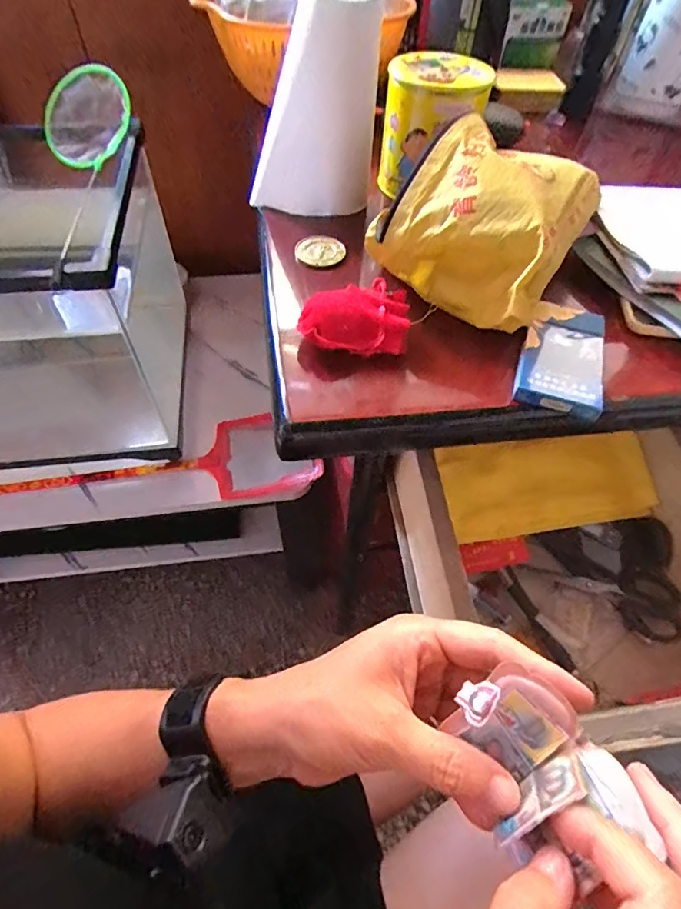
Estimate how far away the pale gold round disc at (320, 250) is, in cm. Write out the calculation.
Endpoints: (294, 252), (346, 252)
Real size ~ 4.6 cm
Size in the image = 346 - 294 = 52 px
Focal length ~ 480 px
Distance = focal length * real size / size in the image = 480 * 4.6 / 52 = 42.5 cm
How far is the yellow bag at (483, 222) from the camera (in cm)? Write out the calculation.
Endpoints: (375, 218), (570, 314)
Real size ~ 16.3 cm
Size in the image = sqrt((570 - 375)**2 + (314 - 218)**2) = 217 px
Distance = focal length * real size / size in the image = 480 * 16.3 / 217 = 36.1 cm
